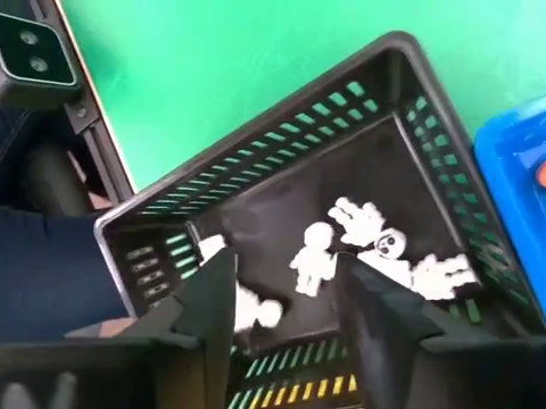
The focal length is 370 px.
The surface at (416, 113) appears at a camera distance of 130 millimeters.
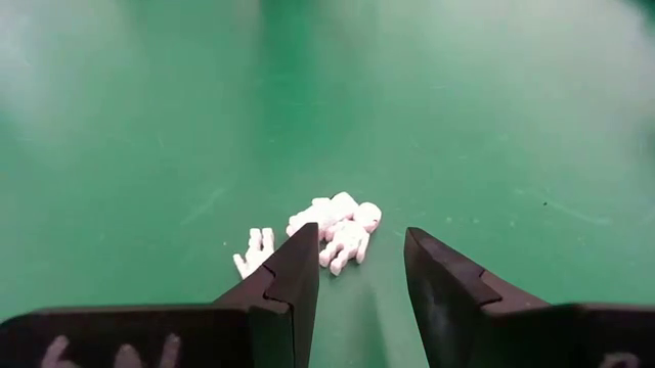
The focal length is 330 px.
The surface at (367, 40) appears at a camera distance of 263 millimeters.
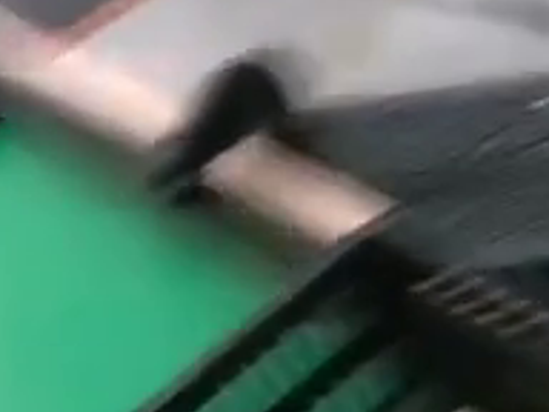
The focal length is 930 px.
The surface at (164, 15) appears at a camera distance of 2447 millimeters.
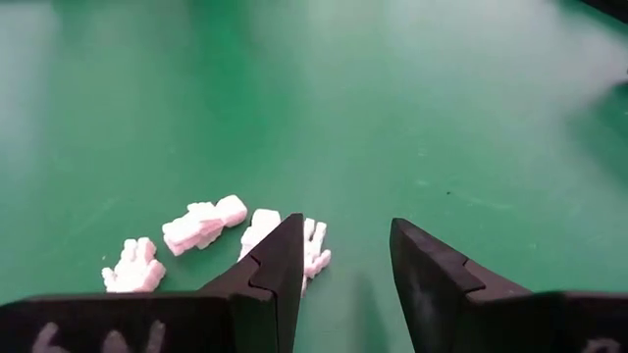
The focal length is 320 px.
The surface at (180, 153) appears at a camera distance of 173 millimeters.
